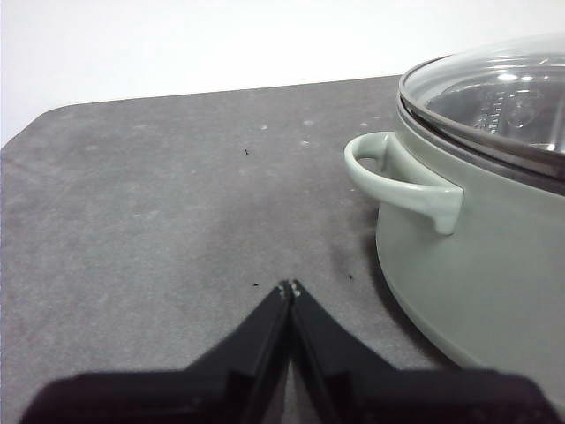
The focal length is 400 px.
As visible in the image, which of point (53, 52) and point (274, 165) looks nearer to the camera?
point (274, 165)

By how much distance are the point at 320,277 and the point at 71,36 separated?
63.5 centimetres

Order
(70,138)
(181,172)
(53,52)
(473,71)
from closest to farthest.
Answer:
(473,71) < (181,172) < (70,138) < (53,52)

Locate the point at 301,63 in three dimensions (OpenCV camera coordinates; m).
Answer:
(0.022, -0.272, 0.730)

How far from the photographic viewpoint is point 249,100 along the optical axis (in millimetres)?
687

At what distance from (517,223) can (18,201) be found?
47.7cm

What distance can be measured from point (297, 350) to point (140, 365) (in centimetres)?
19.0

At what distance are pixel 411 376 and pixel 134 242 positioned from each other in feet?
1.132

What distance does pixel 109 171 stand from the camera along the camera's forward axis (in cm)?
48.8

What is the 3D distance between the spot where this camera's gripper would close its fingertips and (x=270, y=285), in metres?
0.178

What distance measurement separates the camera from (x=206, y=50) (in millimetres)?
704

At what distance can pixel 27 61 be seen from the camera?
2.256 ft

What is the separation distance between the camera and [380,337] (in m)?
0.263

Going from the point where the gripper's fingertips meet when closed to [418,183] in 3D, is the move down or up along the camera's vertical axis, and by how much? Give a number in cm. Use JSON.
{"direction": "up", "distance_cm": 4.1}

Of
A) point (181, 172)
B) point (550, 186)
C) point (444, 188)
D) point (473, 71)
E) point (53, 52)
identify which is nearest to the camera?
point (550, 186)

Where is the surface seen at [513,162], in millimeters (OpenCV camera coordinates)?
(90, -20, 161)

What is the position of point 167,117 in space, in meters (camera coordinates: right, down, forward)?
(-0.193, -0.150, 0.636)

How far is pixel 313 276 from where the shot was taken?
12.35 inches

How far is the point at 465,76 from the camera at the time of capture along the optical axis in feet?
0.949

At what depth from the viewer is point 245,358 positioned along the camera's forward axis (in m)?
0.083

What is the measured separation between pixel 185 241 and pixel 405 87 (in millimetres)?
225

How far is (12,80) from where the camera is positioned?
0.702 m

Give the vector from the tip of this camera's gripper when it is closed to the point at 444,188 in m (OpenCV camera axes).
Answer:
(0.071, -0.038, 0.050)

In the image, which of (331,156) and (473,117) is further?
(331,156)

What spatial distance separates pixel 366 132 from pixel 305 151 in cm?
9.8

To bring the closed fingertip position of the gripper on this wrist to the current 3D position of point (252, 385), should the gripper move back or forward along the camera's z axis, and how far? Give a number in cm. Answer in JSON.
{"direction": "back", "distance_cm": 6.2}

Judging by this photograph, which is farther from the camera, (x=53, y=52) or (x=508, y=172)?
(x=53, y=52)
